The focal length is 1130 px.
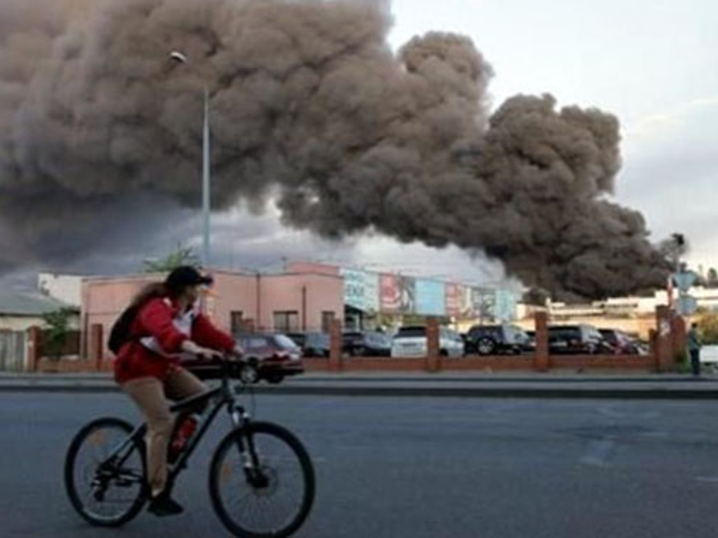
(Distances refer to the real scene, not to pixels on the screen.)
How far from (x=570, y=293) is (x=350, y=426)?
25.9 meters

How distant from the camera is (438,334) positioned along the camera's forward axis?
33.6m

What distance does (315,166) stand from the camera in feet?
131

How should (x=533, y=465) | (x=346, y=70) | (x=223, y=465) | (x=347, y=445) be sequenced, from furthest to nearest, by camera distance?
(x=346, y=70) → (x=347, y=445) → (x=533, y=465) → (x=223, y=465)

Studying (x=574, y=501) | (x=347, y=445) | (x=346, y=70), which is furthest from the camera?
(x=346, y=70)

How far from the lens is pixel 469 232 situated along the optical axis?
37364mm

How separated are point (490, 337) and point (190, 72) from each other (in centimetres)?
1464

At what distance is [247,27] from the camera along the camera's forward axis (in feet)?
131

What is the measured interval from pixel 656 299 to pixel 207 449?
2535 inches

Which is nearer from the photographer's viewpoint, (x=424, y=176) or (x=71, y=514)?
(x=71, y=514)

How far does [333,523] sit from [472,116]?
115ft

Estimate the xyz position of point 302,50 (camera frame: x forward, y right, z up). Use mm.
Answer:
(40543, -2034, 7855)

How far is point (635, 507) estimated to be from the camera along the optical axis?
279 inches

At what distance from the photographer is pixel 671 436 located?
36.8 feet

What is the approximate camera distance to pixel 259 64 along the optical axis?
131 ft

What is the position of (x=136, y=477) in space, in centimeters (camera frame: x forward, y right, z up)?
(640, -127, -119)

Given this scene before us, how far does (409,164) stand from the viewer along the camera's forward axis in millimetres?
37983

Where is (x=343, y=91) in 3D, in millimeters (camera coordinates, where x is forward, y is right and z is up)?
(39369, -544, 6184)

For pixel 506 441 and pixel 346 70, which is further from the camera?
pixel 346 70

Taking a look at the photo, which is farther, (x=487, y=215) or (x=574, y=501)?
(x=487, y=215)

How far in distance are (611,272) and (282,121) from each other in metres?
12.9

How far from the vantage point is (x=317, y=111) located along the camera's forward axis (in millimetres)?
40041

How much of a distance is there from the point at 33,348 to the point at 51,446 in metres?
31.3
